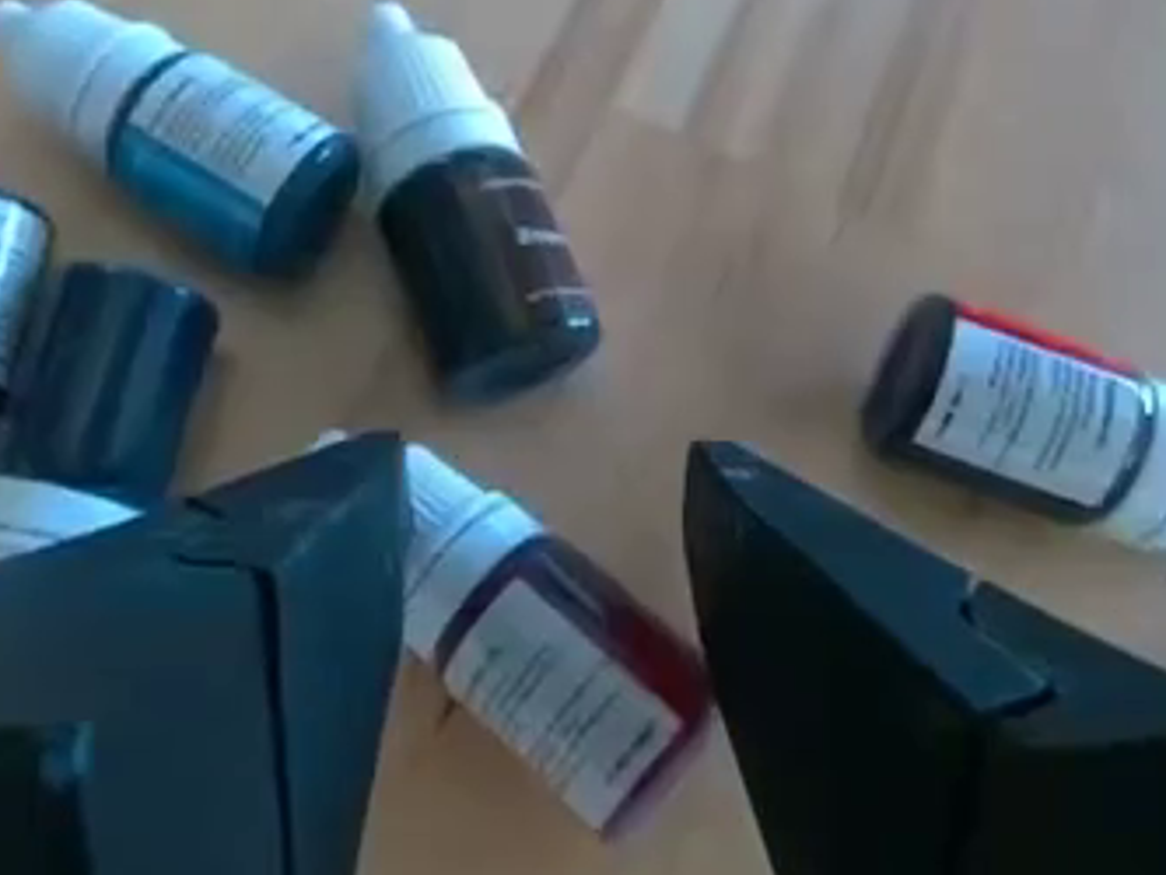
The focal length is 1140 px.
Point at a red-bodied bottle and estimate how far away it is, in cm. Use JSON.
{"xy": [516, 638], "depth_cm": 10.8}
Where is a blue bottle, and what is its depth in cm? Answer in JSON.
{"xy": [187, 131], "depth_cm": 12.6}
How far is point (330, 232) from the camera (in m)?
0.135
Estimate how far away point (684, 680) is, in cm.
10.7
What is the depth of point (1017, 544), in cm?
12.8
